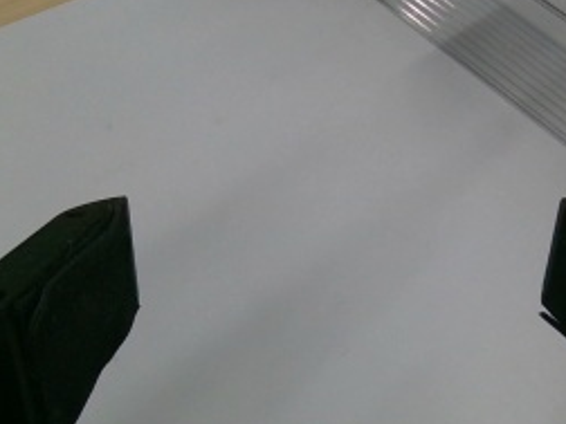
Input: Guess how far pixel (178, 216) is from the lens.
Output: 27.5 cm
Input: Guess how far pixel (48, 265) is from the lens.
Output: 7.2 cm
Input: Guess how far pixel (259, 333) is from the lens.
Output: 24.8 cm
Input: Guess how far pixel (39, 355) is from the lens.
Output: 6.7 cm
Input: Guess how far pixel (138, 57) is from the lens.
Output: 33.1 cm
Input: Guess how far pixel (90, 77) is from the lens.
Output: 31.8 cm
